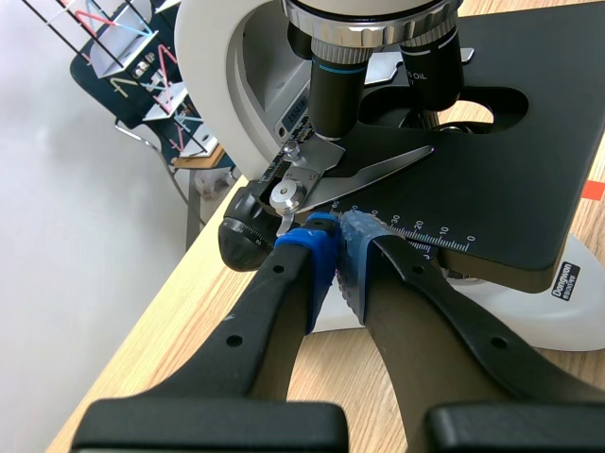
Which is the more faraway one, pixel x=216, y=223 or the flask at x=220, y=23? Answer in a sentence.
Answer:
The camera can't see the flask from here.
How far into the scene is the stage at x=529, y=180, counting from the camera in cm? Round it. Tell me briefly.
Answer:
Estimated at 13 cm.
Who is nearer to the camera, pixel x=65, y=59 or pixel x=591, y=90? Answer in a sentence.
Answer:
Pixel x=591, y=90 is closer to the camera.
